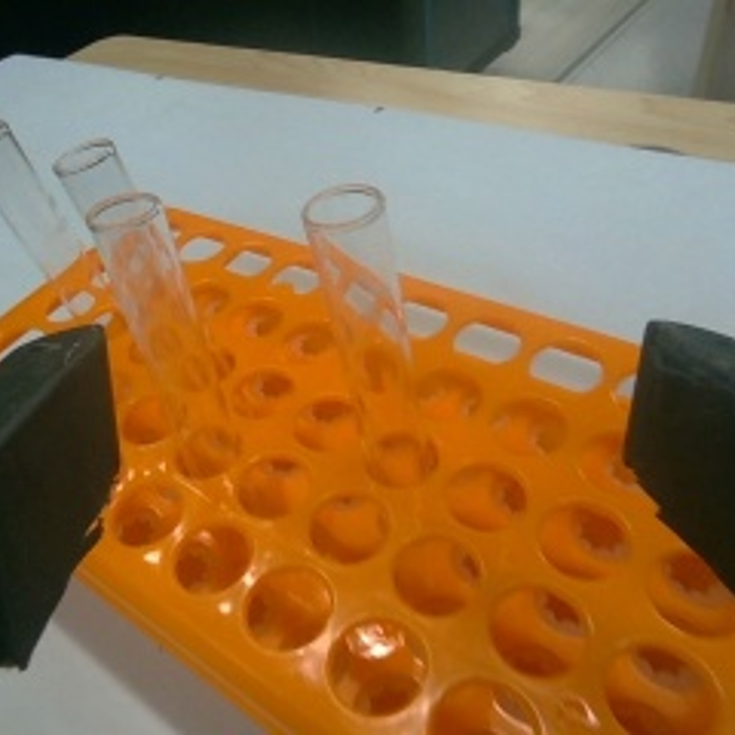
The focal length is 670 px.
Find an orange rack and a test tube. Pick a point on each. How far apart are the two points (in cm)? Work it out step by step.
Orange rack: at (485, 601), depth ≈ 13.4 cm
Test tube: at (127, 222), depth ≈ 12.9 cm
Offset across the image ≈ 10.4 cm
Depth offset = 13.4 - 12.9 = 0.5 cm
Straight-line distance = √(offset across the image² + depth offset²) = √(10.4² + 0.5²) = 10.4 cm
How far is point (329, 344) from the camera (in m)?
0.20
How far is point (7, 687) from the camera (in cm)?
18.8
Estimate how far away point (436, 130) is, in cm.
37.2
